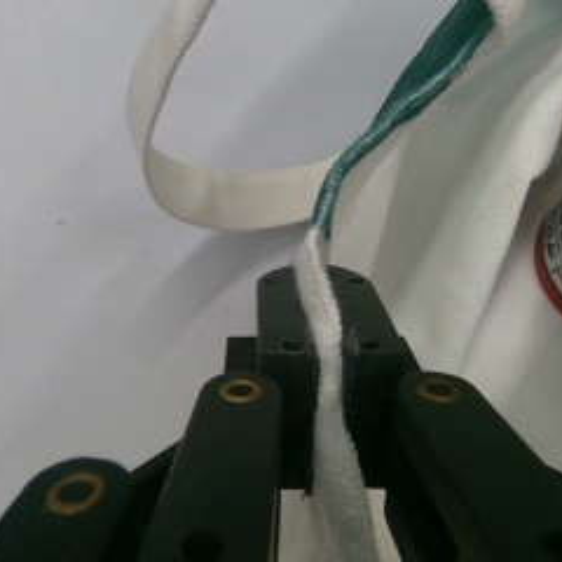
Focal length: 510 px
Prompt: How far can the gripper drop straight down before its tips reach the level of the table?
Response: 0.07 meters

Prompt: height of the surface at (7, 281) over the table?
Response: 0.00 meters

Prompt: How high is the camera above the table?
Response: 0.18 meters

